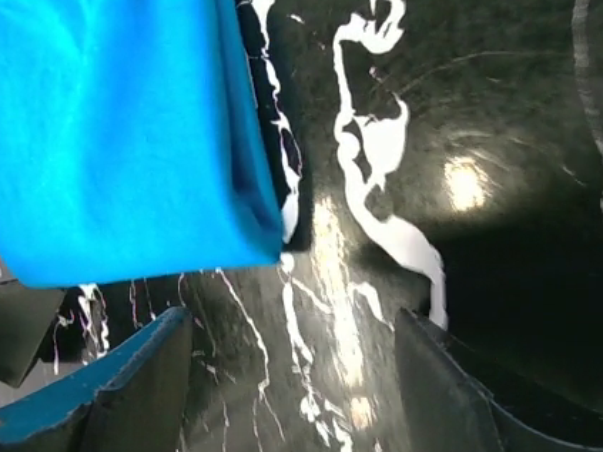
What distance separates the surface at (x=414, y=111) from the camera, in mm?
141
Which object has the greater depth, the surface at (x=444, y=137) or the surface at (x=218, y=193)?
surface at (x=218, y=193)
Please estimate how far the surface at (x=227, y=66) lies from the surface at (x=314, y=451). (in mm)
128
